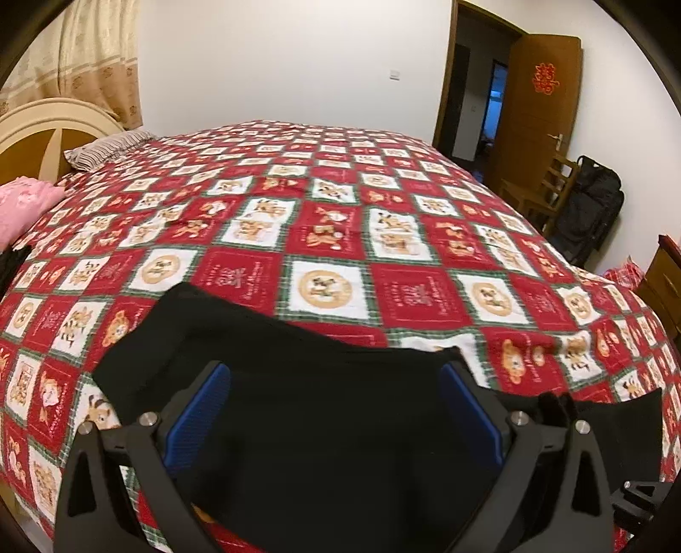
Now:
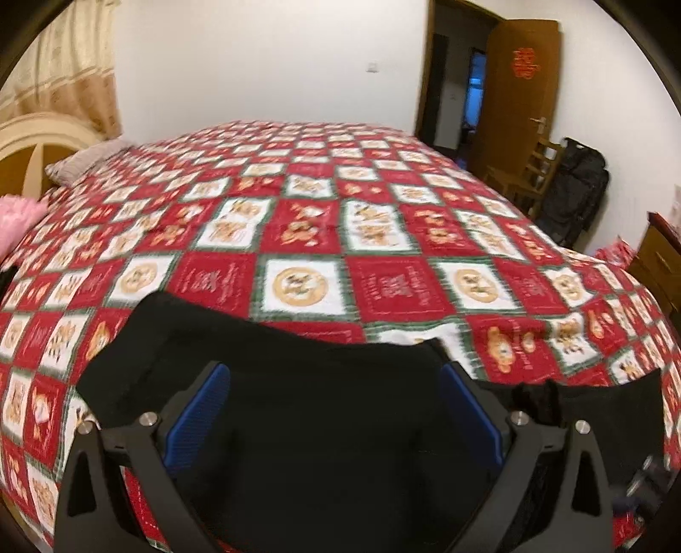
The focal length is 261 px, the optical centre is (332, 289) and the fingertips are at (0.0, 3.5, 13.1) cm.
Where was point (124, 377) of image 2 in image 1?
[143, 367]
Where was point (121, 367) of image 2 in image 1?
[141, 357]
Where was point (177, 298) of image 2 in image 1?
[202, 292]
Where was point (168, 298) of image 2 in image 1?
[193, 291]
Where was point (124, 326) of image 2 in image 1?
[146, 316]
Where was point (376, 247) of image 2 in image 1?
[398, 256]
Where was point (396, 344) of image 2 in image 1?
[417, 350]
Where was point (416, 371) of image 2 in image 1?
[419, 372]
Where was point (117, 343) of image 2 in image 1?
[137, 333]
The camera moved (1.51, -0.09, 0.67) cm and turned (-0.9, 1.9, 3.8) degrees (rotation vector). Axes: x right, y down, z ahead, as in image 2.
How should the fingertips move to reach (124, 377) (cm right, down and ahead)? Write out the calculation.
Match in image 1: (143, 367)
Lens distortion: too large to triangulate
Depth by eye ≈ 13.8 cm
Right of the camera ≈ -15.3 cm
Down from the camera ≈ 6.4 cm
Offset = (right, down, depth) - fingertips = (-15.3, 6.4, 13.8) - (0.0, 3.5, 13.1) = (-15.3, 2.9, 0.7) cm
Between the fingers? no
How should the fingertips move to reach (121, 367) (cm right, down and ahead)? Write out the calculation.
Match in image 1: (141, 357)
Lens distortion: too large to triangulate
Depth by eye ≈ 14.2 cm
Right of the camera ≈ -15.9 cm
Down from the camera ≈ 5.8 cm
Offset = (right, down, depth) - fingertips = (-15.9, 5.8, 14.2) - (0.0, 3.5, 13.1) = (-15.9, 2.3, 1.1) cm
Between the fingers? no
